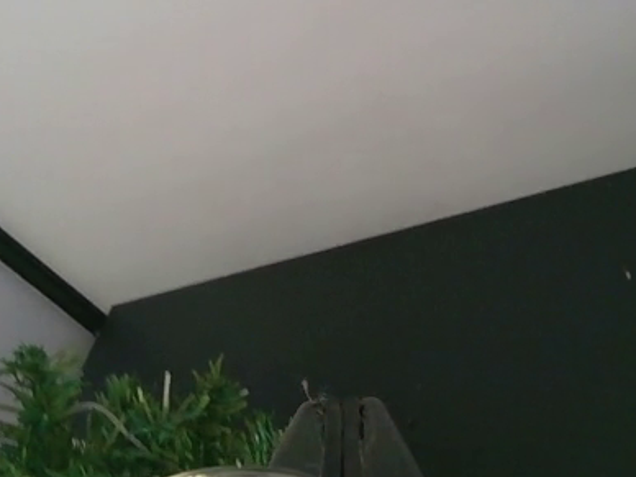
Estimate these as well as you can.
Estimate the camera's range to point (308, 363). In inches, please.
29.7
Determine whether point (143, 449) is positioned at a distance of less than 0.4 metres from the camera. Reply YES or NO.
YES.
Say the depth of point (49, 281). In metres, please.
1.045
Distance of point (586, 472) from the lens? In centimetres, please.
51.4
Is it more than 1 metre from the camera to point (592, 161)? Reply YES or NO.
NO.
